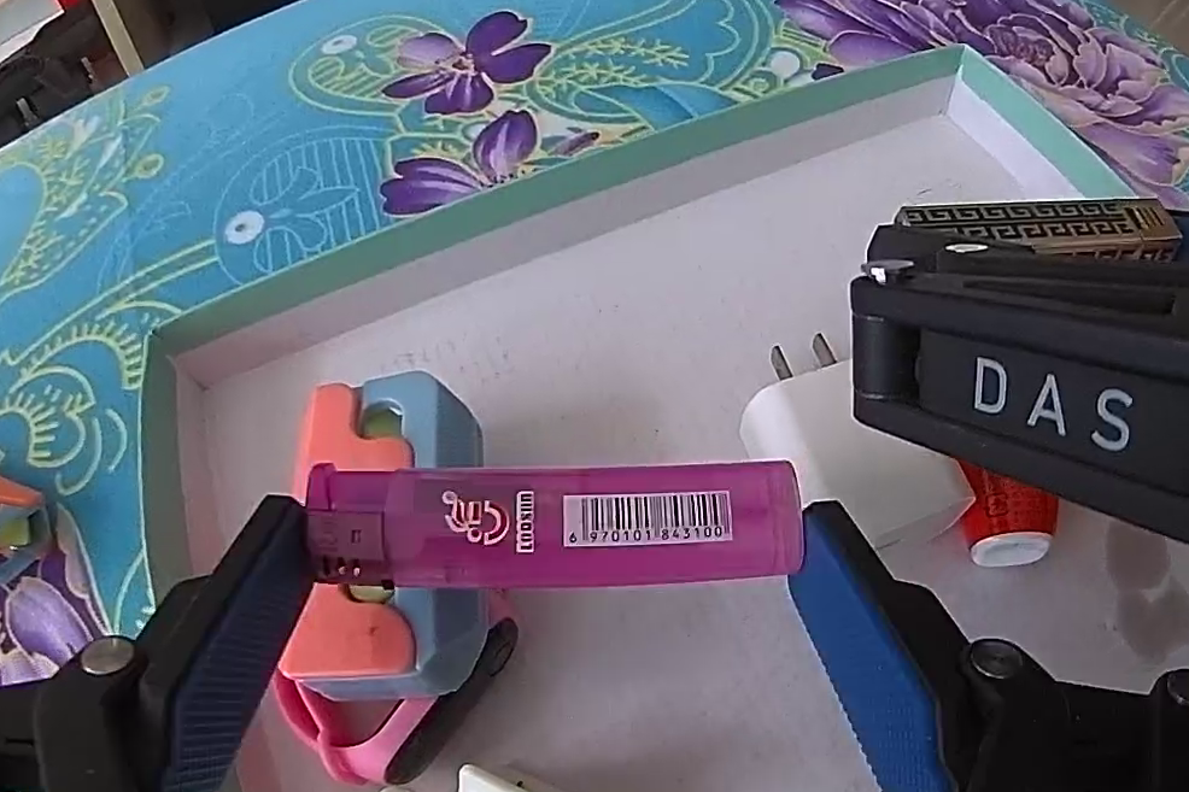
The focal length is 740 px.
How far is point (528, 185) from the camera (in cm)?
20.6
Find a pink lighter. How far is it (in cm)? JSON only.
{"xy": [556, 523], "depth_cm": 11.1}
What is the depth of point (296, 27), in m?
0.317
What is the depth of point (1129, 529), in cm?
14.7
